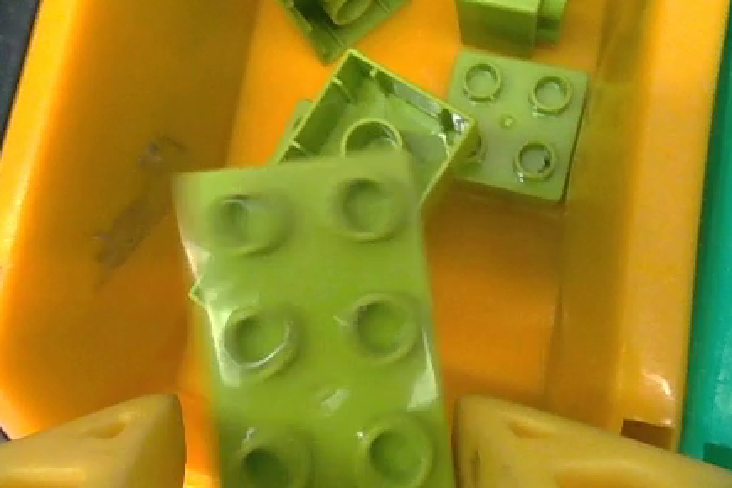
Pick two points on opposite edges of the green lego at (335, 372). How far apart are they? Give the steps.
Actual size ≈ 2.7 cm
Edges: (209, 389), (434, 360)
Size in the image = √((434 - 209)² + (389 - 360)²) = 227 px
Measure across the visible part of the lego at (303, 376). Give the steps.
Actual size ≈ 2.8 cm
Edges: (207, 389), (434, 360)
Size in the image = √((434 - 207)² + (389 - 360)²) = 229 px
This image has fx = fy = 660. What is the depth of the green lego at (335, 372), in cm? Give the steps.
Depth = focal length × actual size / size in the image = 660 × 2.7 / 227 = 7.9 cm
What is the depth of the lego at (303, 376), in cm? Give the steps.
Depth = focal length × actual size / size in the image = 660 × 2.8 / 229 = 8.1 cm
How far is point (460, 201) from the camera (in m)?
0.176
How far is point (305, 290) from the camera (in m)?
0.081
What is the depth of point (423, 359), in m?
0.079
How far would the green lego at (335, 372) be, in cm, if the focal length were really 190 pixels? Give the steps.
Depth = focal length × actual size / size in the image = 190 × 2.7 / 227 = 2.3 cm
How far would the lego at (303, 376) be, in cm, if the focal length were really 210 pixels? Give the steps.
Depth = focal length × actual size / size in the image = 210 × 2.8 / 229 = 2.6 cm
